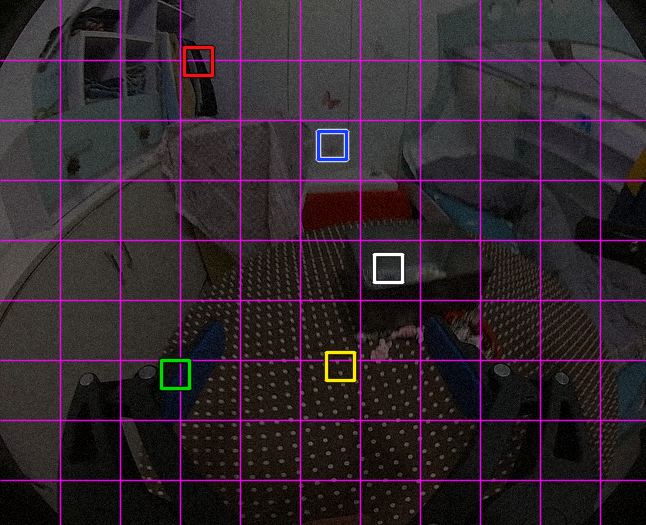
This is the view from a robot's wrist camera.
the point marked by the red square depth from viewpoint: 37.3 inches
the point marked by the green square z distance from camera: 2.6 inches
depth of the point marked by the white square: 12.3 inches
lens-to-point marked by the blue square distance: 62.2 inches
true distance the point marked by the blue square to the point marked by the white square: 57.5 inches
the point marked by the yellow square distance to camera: 8.1 inches
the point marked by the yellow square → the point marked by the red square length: 60.7 inches
